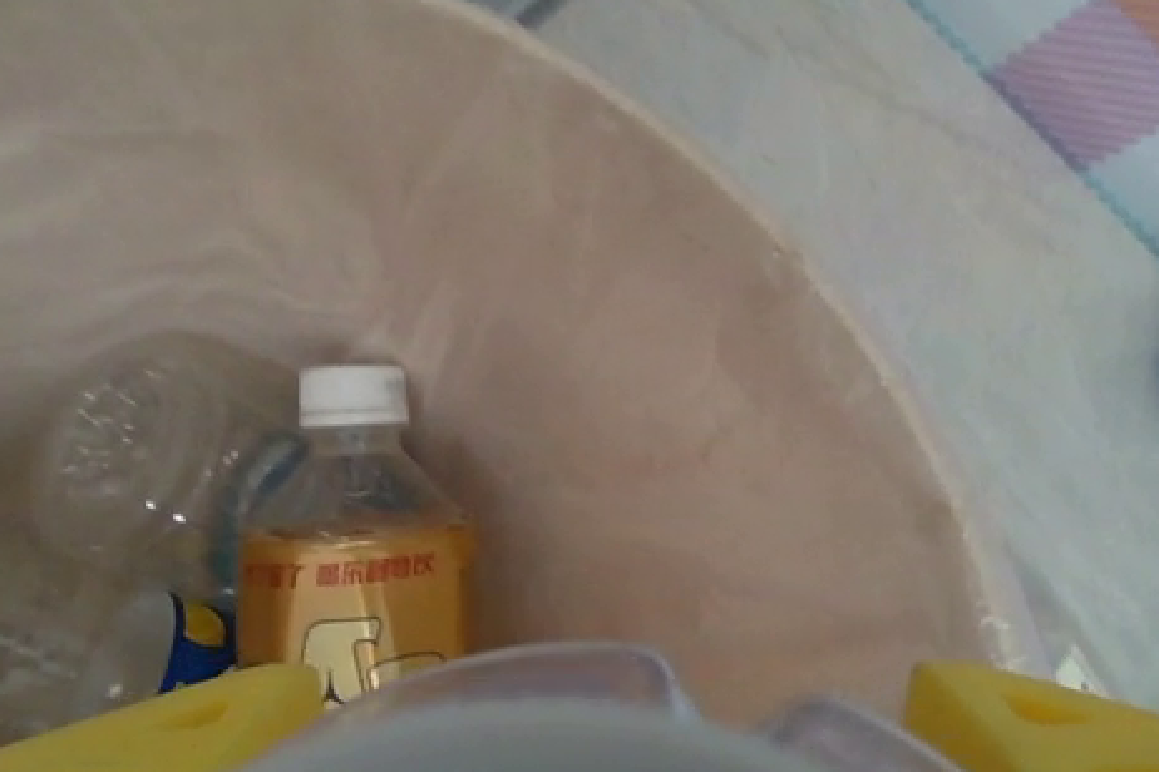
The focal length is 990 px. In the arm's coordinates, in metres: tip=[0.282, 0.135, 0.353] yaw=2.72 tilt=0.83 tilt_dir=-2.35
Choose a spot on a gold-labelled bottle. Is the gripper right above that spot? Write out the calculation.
Gold-labelled bottle: pixel (354, 550)
Where the gripper would land: (366, 678)
Offset right in the picture ~ -0.005 m
Offset up in the picture ~ 0.031 m
Picture right, in the arm's axes = (cos(yaw), sin(yaw)) = (cos(2.72), sin(2.72)) = (-0.912, 0.409)
Picture up, in the arm's axes = (-sin(yaw), cos(yaw)) = (-0.409, -0.912)
Move = offset right * picture right + offset up * picture up = -0.005 * (-0.912, 0.409) + 0.031 * (-0.409, -0.912) = (-0.008, -0.030) m
Target = tip + move = (0.282, 0.135) + (-0.008, -0.030) = (0.274, 0.105) m
Distance to move = sqrt((-0.008)**2 + (-0.030)**2) = 0.031 m
Lined up (within 0.02 m)? 0.031 >= 0.02, so no
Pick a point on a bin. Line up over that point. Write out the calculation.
Bin: pixel (104, 124)
Where the gripper would land: (366, 678)
Offset right in the picture ~ -0.064 m
Offset up in the picture ~ 0.093 m
Picture right, in the arm's axes = (cos(yaw), sin(yaw)) = (cos(2.72), sin(2.72)) = (-0.912, 0.409)
Picture up, in the arm's axes = (-sin(yaw), cos(yaw)) = (-0.409, -0.912)
Move = offset right * picture right + offset up * picture up = -0.064 * (-0.912, 0.409) + 0.093 * (-0.409, -0.912) = (0.020, -0.111) m
Target = tip + move = (0.282, 0.135) + (0.020, -0.111) = (0.302, 0.024) m
Distance to move = sqrt(0.020**2 + (-0.111)**2) = 0.113 m
Lined up already (within 0.02 m)? 0.113 >= 0.02, so no
